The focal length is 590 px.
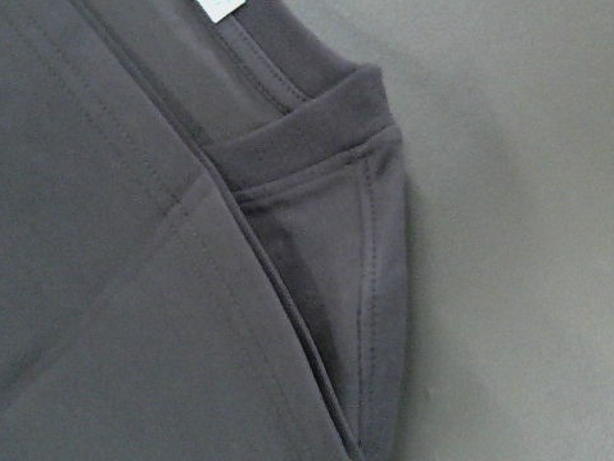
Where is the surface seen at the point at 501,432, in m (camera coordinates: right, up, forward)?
(0.062, -0.064, 0.192)

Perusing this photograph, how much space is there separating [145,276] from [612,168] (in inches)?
5.97

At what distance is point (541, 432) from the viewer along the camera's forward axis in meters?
0.191

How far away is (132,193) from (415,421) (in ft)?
0.393

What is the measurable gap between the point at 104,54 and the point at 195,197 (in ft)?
0.190

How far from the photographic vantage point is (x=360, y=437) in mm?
181

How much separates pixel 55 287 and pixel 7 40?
0.288ft

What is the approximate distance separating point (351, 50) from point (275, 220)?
0.060 meters

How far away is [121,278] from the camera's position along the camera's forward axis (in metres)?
0.199

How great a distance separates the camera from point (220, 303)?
0.192m

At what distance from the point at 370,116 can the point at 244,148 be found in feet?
0.136

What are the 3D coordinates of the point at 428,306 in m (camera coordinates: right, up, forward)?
(0.039, -0.024, 0.192)

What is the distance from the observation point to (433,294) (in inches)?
7.56

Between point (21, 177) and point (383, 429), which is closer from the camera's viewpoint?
point (383, 429)

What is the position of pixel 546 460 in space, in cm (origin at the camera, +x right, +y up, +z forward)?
(7.6, -7.3, 19.1)

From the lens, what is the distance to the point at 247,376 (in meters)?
0.190

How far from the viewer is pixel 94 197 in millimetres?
200

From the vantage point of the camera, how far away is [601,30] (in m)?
0.184

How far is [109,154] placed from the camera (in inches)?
7.78
